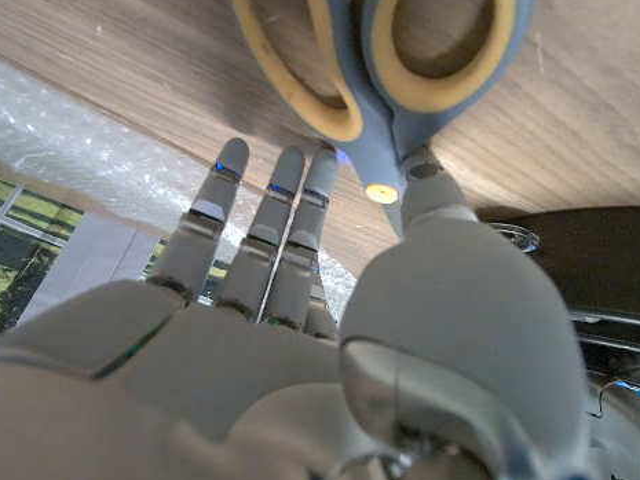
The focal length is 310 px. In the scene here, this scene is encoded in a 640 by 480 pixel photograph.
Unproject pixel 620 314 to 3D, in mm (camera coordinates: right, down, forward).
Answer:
(120, 28, 118)

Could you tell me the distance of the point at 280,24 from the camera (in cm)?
10.8

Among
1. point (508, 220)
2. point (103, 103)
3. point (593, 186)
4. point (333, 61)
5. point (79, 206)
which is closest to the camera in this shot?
point (333, 61)

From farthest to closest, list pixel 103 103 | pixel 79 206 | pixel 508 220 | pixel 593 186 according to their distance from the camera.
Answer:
1. pixel 79 206
2. pixel 103 103
3. pixel 508 220
4. pixel 593 186

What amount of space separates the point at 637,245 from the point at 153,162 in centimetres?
26.0

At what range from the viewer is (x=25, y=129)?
0.194 metres

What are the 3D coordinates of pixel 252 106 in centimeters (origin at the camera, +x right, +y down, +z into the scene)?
(-3.3, -6.0, 15.3)

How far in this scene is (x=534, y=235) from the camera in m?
0.151

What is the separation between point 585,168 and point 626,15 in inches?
2.39

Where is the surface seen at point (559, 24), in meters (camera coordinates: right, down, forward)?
(0.063, -0.052, 0.080)

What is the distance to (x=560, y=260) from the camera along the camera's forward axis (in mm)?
139

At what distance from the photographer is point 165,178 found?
0.689 ft

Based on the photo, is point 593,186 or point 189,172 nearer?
point 593,186

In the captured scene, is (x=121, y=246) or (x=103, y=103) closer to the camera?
(x=103, y=103)

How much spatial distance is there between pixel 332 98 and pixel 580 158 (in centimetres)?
9.9

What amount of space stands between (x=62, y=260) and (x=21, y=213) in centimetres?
11.5

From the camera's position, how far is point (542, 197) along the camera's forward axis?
0.143 meters

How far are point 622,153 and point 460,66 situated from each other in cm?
6.8

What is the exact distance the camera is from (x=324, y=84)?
4.88 inches

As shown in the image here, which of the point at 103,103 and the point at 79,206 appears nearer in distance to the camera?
the point at 103,103

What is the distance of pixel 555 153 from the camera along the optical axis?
0.386 feet

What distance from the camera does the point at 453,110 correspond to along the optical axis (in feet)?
0.334

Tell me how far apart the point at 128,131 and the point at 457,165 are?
0.202 metres
